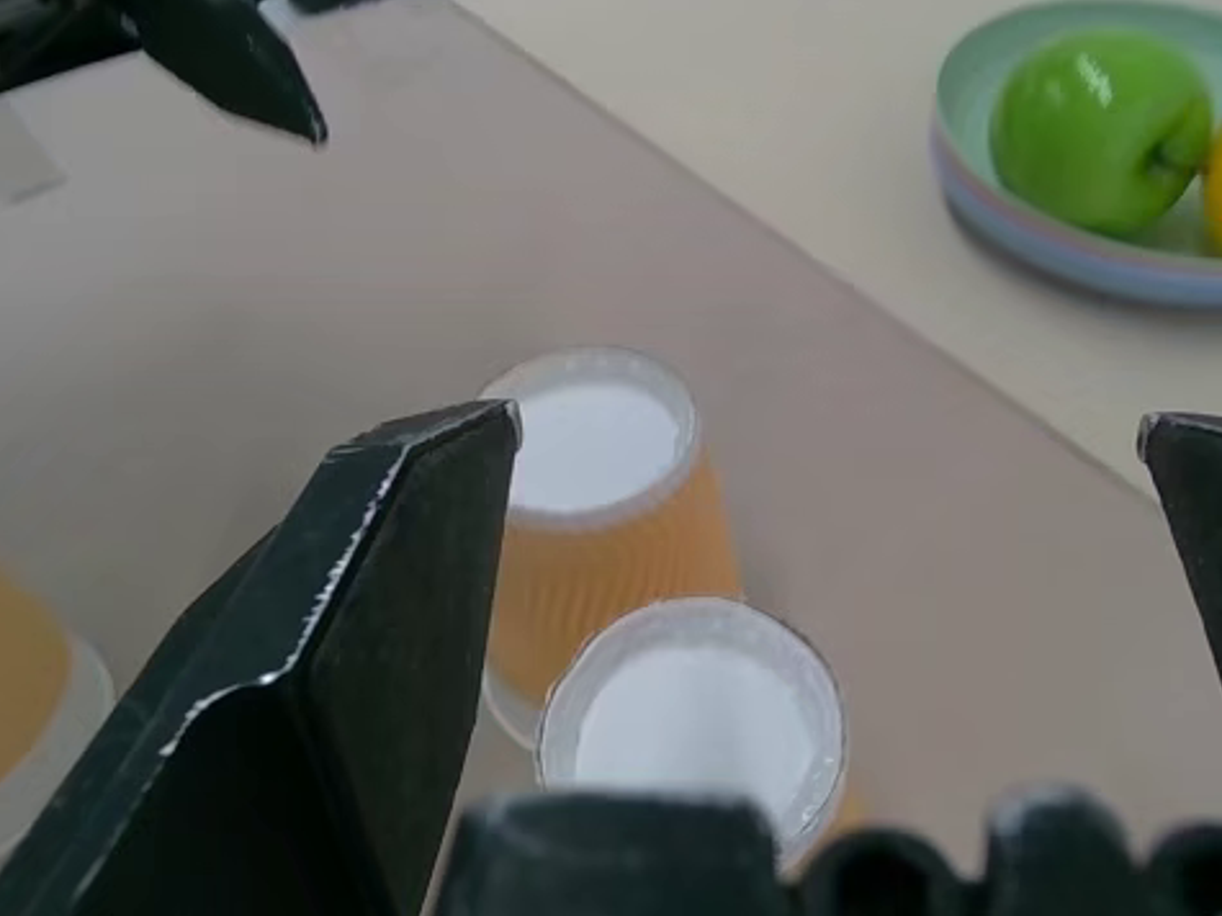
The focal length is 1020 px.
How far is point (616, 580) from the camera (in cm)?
21.3
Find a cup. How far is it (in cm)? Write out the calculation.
Location: (695, 696)
Endpoints: (568, 670), (844, 761)
Size in pixels = √((844 - 568)² + (761 - 670)²) = 291 px
Actual size ≈ 5.0 cm
Distance = focal length · actual size / size in pixels = 1020 · 5.0 / 291 = 17.5 cm
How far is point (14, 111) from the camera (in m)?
0.51
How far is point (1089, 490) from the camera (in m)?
0.33
